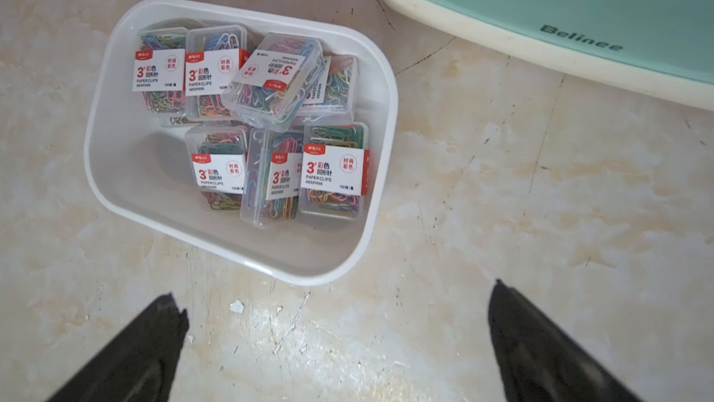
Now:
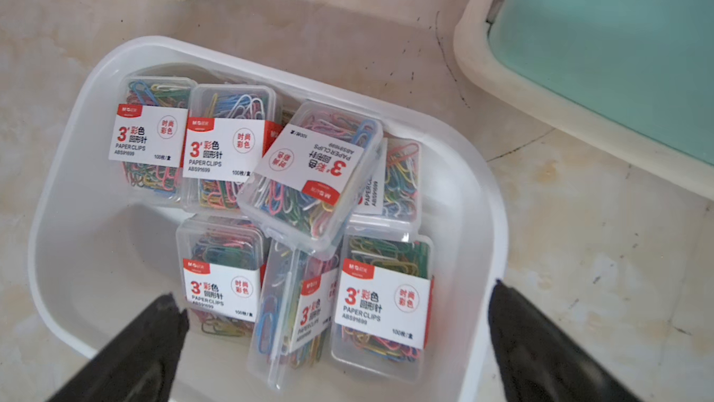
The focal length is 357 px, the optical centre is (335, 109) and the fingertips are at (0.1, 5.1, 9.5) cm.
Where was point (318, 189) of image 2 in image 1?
[273, 84]
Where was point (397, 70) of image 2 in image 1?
[341, 8]
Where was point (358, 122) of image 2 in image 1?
[304, 42]
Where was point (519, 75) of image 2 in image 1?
out of view
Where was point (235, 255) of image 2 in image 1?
[227, 148]
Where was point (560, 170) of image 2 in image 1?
[460, 67]
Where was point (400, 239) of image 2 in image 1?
[342, 125]
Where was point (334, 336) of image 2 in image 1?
[302, 197]
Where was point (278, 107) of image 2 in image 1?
[250, 41]
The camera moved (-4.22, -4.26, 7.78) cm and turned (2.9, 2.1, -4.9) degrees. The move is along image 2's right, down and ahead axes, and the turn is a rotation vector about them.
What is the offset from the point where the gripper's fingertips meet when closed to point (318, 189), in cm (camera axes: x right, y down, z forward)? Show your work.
Same point in image 1: (273, 84)
Lens distortion: small, but non-square pixels can throw off triangulation
Depth ≈ 16.7 cm
Right of the camera ≈ -0.8 cm
Down from the camera ≈ 3.5 cm
Offset = (right, down, depth) - fingertips = (-0.8, 3.5, 16.7) - (0.1, 5.1, 9.5) = (-0.9, -1.6, 7.2) cm
Would the fingertips close on that exact spot? no
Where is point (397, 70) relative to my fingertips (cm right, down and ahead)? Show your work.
Same point in image 1: (341, 8)
Lens distortion: small
Corrected for the turn = (341, 8) rotated by (-2.9, -2.1, 4.9) degrees = (336, 28)
Shift in x = 336 - 397 = -61 px
Pixels from centre = 336 - 335 = 1 px
Depth = (focal length × move right - pixels from centre × move ahead) / shift = (357 × (-4.22) - 1 × 7.78) / (-61) = (-1506.54 - 7.78) / (-61) = -1514.32 / (-61) = 24.8 cm
Right of the camera ≈ 4.4 cm
Down from the camera ≈ -2.5 cm
Offset = (right, down, depth) - fingertips = (4.4, -2.5, 24.8) - (0.1, 5.1, 9.5) = (4.3, -7.6, 15.3) cm
Would the fingertips close on that exact spot? no
